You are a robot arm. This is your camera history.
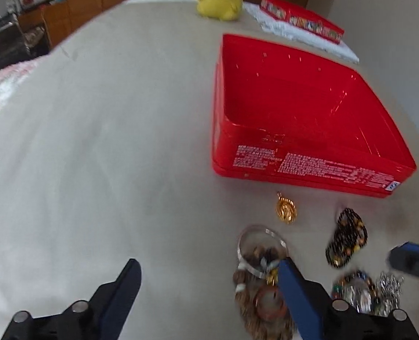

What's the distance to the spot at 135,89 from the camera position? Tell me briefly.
I'd estimate 29.3 cm.
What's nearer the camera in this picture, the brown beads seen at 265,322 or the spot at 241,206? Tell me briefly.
The brown beads seen at 265,322 are nearer.
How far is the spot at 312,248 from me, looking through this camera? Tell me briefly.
Maybe 18.4 cm.
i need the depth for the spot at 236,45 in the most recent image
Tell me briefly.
About 31.8 cm.
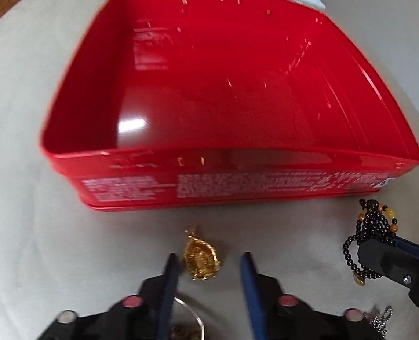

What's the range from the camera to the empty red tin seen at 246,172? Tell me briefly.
It's roughly 11.1 cm from the lens.
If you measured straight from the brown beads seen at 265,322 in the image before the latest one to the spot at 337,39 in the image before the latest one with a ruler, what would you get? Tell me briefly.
approx 85.3 cm
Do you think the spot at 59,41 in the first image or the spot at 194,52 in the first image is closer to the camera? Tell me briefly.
That's the spot at 194,52 in the first image.
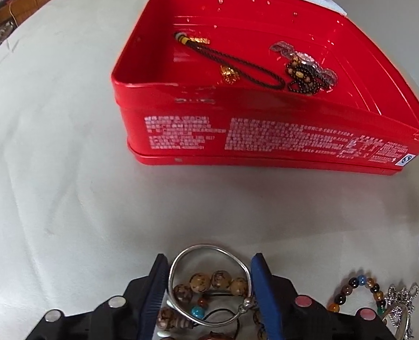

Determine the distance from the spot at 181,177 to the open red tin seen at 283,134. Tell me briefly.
6.8 cm
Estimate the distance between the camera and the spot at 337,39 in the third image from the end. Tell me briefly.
It's about 60.2 cm away.
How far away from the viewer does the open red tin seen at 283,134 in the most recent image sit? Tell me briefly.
Estimated at 12.4 cm.
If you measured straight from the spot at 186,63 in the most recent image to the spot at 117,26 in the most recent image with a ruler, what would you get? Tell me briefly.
15.3 cm
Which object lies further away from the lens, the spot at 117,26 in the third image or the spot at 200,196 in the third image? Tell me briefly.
The spot at 117,26 in the third image is deeper.
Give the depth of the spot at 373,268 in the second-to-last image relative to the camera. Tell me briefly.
It's about 9.5 cm away.
